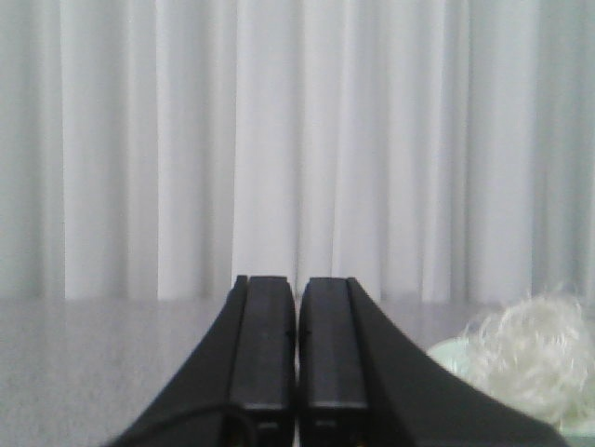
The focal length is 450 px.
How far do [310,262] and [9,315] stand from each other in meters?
0.459

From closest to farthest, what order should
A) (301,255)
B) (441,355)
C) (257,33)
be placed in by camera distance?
(441,355)
(257,33)
(301,255)

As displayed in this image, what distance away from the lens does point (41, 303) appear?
73.9 cm

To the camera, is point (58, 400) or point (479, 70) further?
point (479, 70)

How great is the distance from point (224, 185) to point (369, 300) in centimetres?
66.5

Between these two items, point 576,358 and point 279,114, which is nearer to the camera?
point 576,358

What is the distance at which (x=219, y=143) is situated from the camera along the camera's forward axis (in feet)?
2.457

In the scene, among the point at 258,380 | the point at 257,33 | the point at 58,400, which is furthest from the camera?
the point at 257,33

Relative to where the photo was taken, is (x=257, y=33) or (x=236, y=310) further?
(x=257, y=33)

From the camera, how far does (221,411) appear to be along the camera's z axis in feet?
0.221

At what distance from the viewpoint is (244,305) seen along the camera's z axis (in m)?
0.101

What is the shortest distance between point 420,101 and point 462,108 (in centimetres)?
6.8

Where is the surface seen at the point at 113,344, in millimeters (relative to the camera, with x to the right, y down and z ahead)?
(-221, 169, 550)

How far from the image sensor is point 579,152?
72.9 cm

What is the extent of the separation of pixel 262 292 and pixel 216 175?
66.5 cm

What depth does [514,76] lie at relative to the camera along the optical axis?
2.329 ft

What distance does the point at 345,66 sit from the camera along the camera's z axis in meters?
0.696

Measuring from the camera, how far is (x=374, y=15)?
2.330 ft

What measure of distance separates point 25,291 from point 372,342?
2.739 ft

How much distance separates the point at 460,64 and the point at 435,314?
1.267 ft

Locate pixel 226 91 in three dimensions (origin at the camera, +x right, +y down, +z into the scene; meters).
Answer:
(-0.116, -0.179, 0.735)

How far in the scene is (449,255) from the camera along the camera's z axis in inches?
29.09

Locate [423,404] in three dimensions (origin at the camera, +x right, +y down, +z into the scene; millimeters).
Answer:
(18, 29, 65)
